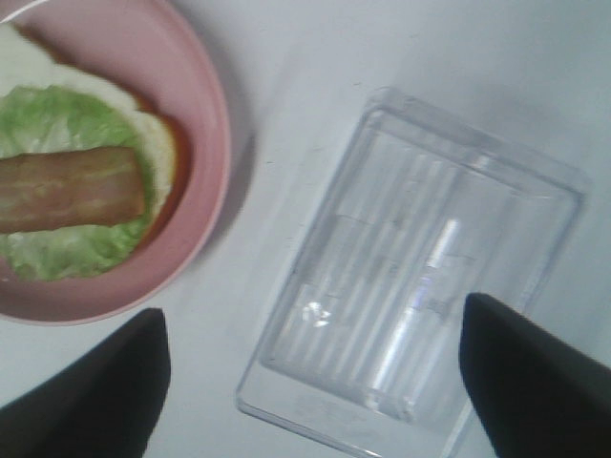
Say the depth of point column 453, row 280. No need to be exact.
approx. 13 inches
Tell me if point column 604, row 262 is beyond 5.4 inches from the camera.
yes
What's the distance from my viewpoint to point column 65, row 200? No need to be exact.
approx. 11 inches
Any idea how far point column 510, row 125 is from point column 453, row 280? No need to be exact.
approx. 4 inches
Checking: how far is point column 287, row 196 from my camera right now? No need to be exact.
approx. 12 inches
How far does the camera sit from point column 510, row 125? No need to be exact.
approx. 12 inches
